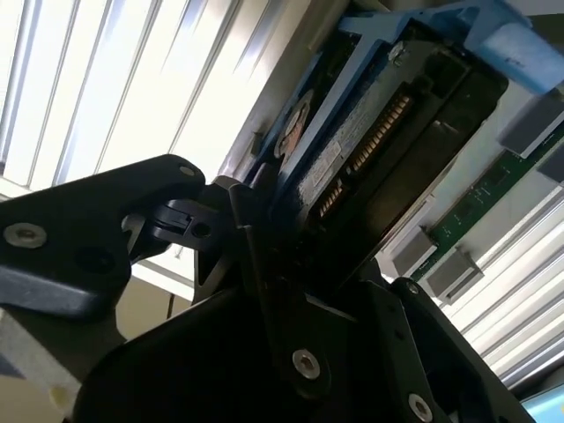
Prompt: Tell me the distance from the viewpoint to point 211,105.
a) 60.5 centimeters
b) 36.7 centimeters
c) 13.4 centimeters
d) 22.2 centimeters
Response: d

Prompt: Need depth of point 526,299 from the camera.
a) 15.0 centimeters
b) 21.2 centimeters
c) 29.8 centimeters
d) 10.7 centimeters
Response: c

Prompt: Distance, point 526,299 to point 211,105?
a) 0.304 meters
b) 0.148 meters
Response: a

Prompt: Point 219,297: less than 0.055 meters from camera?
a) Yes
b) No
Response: b

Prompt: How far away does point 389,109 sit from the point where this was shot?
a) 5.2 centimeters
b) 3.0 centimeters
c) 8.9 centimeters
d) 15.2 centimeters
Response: c

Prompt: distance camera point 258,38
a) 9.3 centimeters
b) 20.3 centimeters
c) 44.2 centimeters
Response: b

